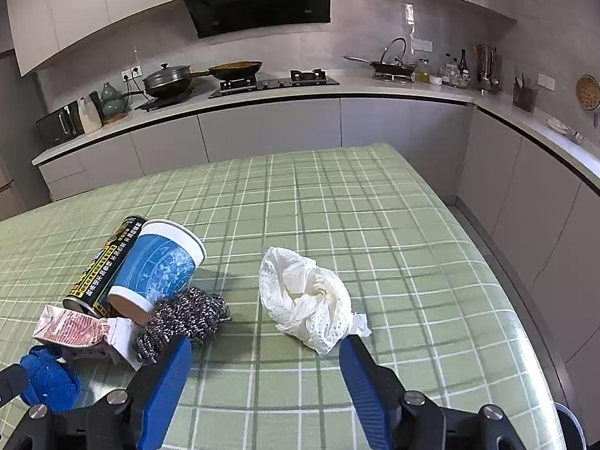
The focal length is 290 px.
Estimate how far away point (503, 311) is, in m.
0.202
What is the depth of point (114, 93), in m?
1.613
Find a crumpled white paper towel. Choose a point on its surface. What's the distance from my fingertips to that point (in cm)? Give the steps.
Where the fingertips would meet: at (267, 344), depth ≈ 12.9 cm
Crumpled white paper towel: at (308, 301), depth ≈ 21.0 cm
Ahead = object depth − fingertip depth = 21.0 − 12.9 = 8.1 cm
Right of the fingertips ≈ 3.1 cm
Down from the fingertips ≈ -1.0 cm
Straight-line distance = √(ahead² + right² + down²) = √(8.1² + 3.1² + (-1.0)²) = 8.7 cm
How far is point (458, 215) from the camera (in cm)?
161.5
